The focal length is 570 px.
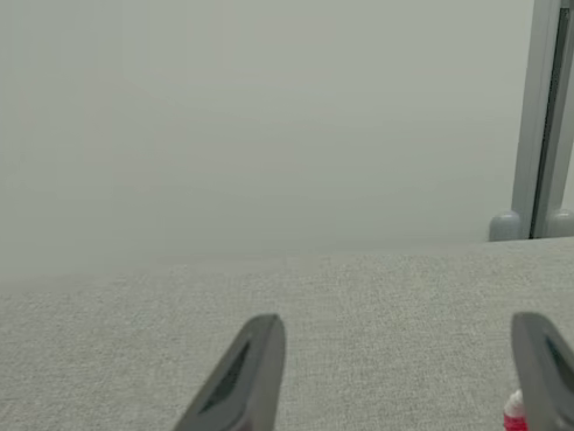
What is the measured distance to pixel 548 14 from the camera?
0.60m

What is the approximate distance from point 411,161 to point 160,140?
0.28m

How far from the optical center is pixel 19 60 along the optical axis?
2.169 ft

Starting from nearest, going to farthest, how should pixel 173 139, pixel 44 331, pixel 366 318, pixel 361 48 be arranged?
pixel 366 318 < pixel 44 331 < pixel 361 48 < pixel 173 139

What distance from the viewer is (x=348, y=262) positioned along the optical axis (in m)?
0.38

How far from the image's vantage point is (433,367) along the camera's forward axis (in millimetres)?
255

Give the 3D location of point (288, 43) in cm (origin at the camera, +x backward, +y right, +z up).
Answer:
(-63.2, 0.5, 17.6)

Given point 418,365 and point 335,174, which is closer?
point 418,365

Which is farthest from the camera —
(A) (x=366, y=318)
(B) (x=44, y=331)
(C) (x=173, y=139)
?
(C) (x=173, y=139)

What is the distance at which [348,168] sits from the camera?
686mm

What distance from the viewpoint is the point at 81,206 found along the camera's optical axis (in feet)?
2.39

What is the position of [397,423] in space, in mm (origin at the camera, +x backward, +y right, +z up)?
(-226, 44, -86)

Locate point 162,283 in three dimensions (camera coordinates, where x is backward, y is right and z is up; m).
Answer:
(-0.380, -0.076, -0.043)

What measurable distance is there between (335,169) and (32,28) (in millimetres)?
330

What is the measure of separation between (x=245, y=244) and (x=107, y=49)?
253mm

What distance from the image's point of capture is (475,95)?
2.094 ft

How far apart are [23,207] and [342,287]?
1.688ft

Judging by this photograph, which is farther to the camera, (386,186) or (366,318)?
(386,186)

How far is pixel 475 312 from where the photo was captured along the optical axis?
0.29m

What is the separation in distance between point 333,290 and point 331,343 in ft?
0.19

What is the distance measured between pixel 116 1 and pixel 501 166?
0.44m

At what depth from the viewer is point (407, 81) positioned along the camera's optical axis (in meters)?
0.64

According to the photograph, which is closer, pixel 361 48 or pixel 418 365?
pixel 418 365
